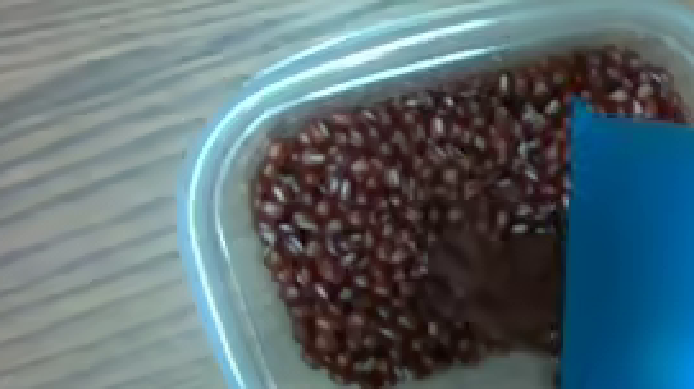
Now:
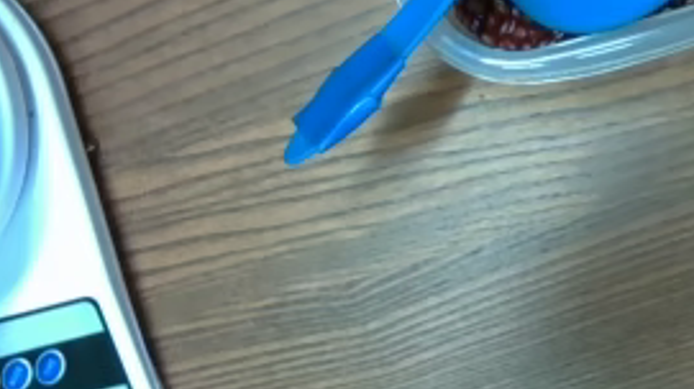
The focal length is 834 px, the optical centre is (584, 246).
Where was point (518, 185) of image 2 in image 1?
out of view
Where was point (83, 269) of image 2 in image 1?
out of view
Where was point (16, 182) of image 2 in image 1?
out of view
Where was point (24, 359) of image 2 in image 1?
out of view
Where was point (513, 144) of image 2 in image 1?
out of view
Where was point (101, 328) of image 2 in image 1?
out of view
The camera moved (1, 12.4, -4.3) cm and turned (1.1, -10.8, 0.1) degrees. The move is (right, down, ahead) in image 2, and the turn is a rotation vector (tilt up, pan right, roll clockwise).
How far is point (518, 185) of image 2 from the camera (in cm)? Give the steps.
Match in image 1: out of view, so can't triangulate
Depth by eye ≈ 34.9 cm
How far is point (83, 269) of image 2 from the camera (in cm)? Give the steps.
Match in image 1: out of view, so can't triangulate
Depth by eye ≈ 32.8 cm
